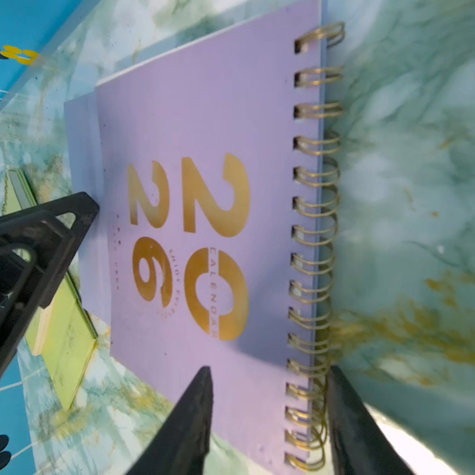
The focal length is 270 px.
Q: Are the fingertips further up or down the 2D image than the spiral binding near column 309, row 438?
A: up
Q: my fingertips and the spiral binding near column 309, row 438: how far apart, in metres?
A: 0.030 metres
